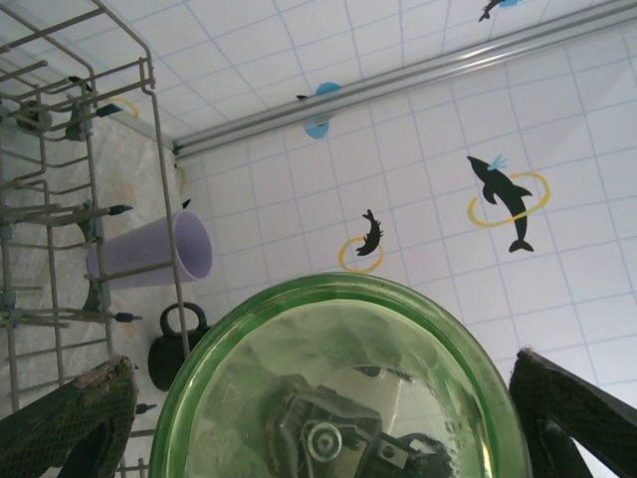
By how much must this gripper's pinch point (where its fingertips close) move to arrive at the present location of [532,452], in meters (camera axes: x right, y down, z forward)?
(0.046, 0.014, -0.011)

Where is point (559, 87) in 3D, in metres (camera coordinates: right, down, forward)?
(0.409, -0.259, 0.651)

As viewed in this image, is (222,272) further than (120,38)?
Yes

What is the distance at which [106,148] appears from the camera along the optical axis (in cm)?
54.6

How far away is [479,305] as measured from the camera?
0.654m

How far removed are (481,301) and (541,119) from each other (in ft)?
1.066

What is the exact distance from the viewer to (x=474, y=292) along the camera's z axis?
2.157ft

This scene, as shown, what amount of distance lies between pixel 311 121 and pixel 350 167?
11.9 cm

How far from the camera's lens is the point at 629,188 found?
618 mm

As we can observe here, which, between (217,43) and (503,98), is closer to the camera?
(217,43)

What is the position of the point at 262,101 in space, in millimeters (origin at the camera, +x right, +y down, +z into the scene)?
(-99, -251, 699)

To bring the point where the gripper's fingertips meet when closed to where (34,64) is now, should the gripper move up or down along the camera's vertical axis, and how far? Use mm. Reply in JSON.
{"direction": "up", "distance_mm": 232}

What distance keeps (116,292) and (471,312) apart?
0.544 m

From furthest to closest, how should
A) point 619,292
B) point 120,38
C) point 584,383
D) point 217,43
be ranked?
point 619,292 > point 217,43 > point 120,38 > point 584,383

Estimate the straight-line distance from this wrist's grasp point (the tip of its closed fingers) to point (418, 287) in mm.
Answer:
610

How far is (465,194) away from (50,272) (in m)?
0.605

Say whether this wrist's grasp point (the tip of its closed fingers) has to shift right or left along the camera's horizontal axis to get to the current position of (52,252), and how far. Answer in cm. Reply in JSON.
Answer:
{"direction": "left", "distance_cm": 25.9}

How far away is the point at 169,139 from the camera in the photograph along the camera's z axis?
0.752 m

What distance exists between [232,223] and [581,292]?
24.40 inches

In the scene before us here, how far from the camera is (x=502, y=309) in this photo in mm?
646

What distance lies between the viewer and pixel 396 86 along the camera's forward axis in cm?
68.9

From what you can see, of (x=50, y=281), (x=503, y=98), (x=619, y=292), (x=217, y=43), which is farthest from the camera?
(x=503, y=98)

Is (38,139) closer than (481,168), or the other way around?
(38,139)

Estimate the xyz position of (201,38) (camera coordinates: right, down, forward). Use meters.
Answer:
(-0.154, -0.268, 0.514)

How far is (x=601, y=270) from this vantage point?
0.617 m

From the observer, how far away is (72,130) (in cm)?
39.3

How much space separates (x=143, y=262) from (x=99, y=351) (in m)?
0.121
